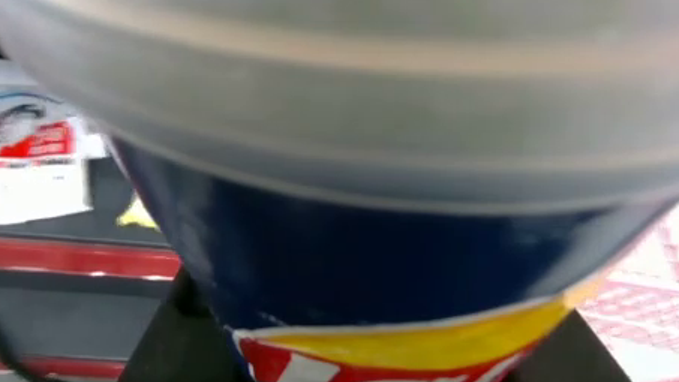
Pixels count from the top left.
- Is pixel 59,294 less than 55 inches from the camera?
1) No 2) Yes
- 2
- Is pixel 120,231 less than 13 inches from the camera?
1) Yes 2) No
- 2
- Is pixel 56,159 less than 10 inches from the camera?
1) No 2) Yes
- 1
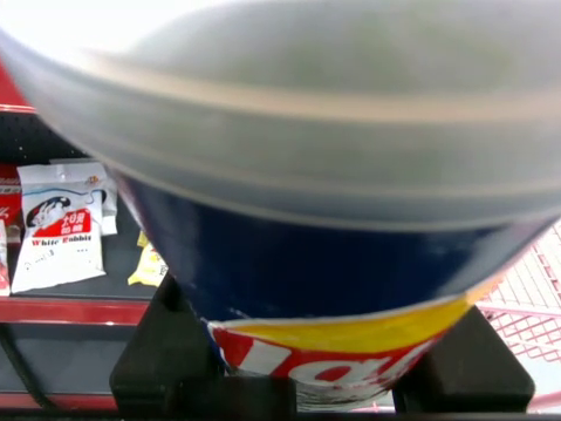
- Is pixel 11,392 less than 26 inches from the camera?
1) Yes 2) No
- 2
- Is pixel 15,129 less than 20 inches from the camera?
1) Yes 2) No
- 2
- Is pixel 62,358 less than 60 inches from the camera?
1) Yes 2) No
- 1
